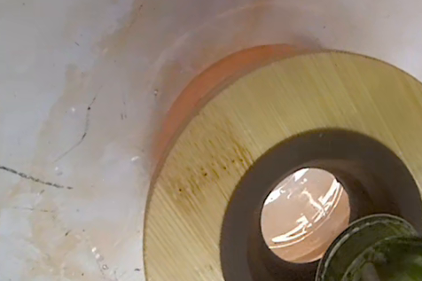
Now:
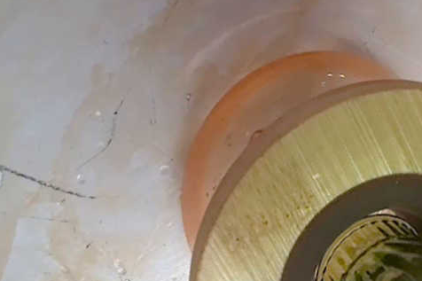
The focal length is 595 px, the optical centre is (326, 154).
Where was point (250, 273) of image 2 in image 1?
[193, 220]
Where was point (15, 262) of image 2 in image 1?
out of view
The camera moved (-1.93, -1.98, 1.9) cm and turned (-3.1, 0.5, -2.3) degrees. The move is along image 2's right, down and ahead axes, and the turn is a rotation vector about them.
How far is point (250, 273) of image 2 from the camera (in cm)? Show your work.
In image 1: (193, 220)
Lens distortion: small, but non-square pixels can throw off triangulation
Depth by eye ≈ 13.7 cm
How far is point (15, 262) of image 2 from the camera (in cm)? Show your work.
In image 1: out of view, so can't triangulate
Depth by eye ≈ 22.0 cm
